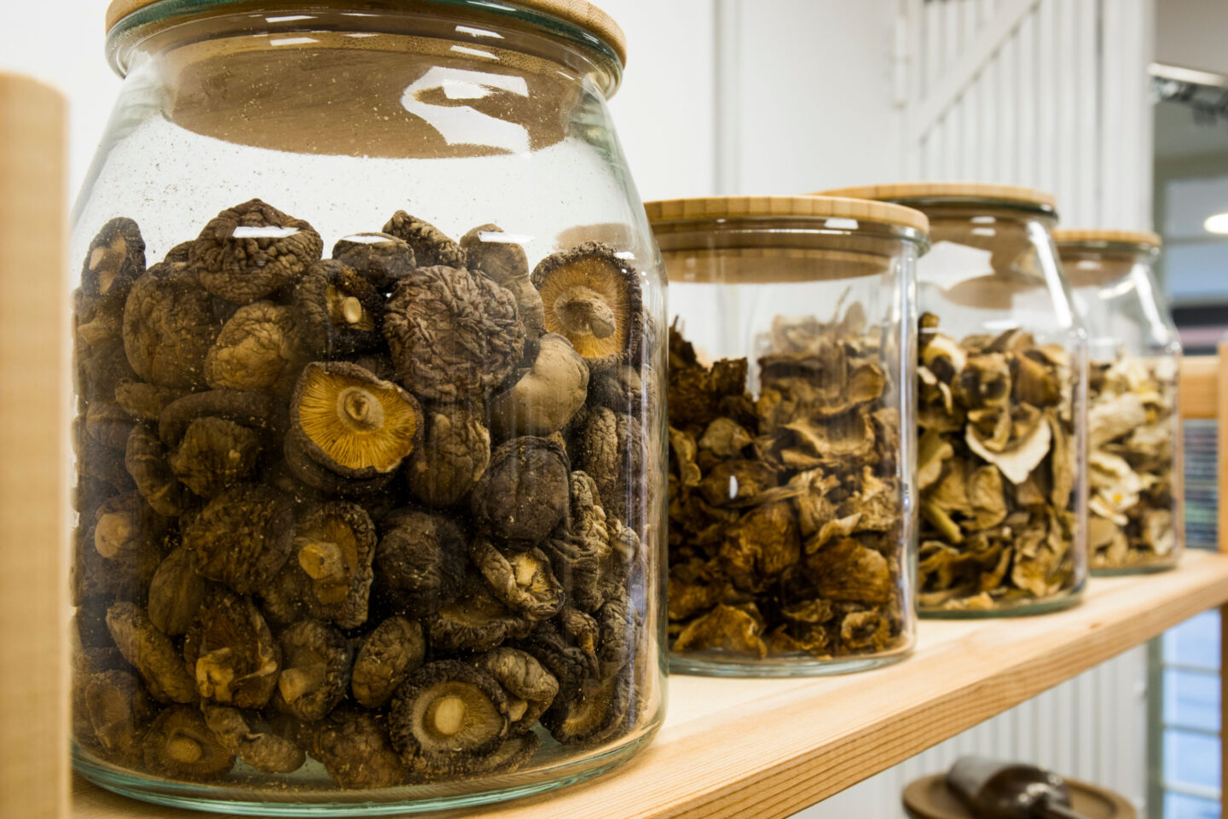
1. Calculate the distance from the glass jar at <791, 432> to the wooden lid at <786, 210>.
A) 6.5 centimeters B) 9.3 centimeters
B
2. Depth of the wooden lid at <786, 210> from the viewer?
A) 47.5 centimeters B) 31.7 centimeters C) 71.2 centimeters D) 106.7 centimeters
C
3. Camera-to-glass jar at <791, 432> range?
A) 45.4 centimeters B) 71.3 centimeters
B
